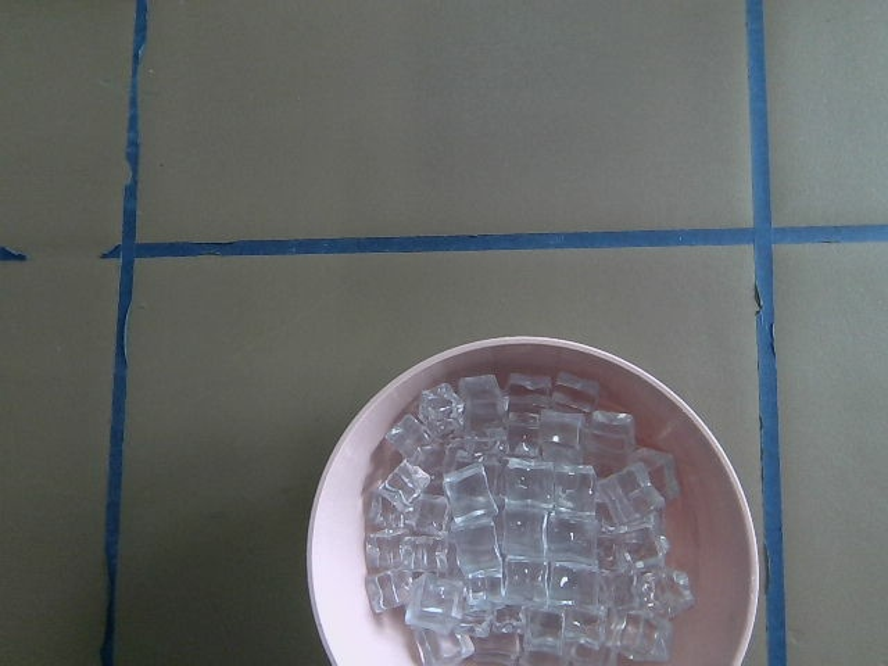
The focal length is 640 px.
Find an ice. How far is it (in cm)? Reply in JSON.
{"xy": [390, 586], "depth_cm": 33.9}
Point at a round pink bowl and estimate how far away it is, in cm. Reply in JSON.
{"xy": [711, 533], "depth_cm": 31.3}
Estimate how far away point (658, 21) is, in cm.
40.0
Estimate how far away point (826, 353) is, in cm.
37.3
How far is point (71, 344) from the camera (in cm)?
42.9
